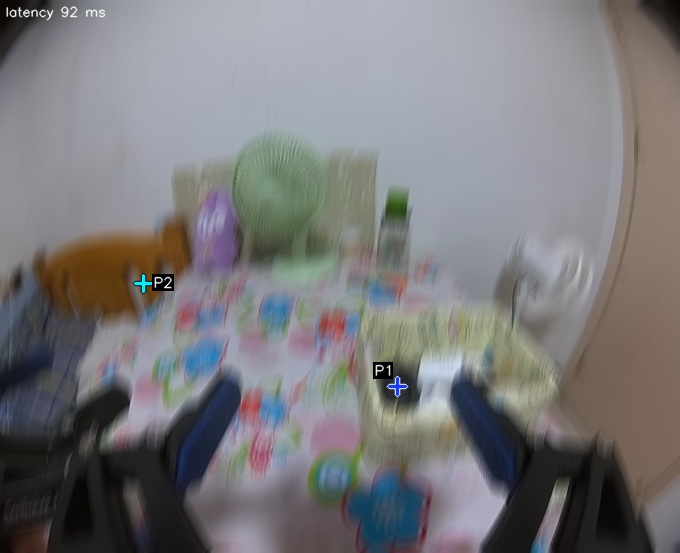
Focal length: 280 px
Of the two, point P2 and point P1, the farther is point P2.
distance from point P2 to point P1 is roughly 892mm
